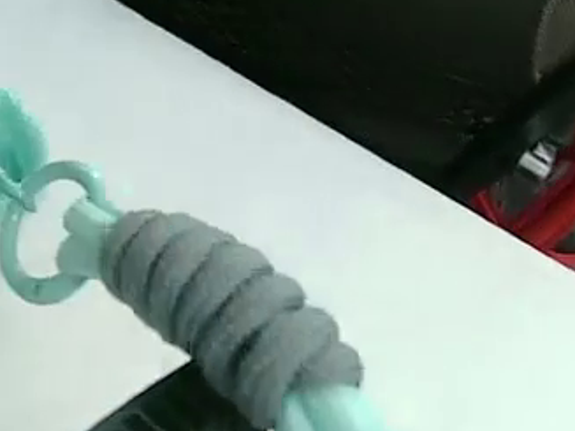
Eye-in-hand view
How far into the scene is the spot at x=285, y=365, counting from the camera?
112 mm.
Please compute the straight-line distance between the spot at x=7, y=88 and the spot at x=393, y=180.
222 mm.
what is distance of the spot at x=7, y=88 to the camera
421 mm.
How far does the camera sit from the spot at x=305, y=178?
458 mm.
Distance of the spot at x=241, y=122 from the lens?
464 mm.
From this vantage point, how far off is the spot at x=393, y=180?
481 mm.
Quick check: how far is the spot at x=305, y=178 from the spot at x=241, y=122?
50 mm.
Estimate how far from the lens the spot at x=412, y=264 is.
451 mm.
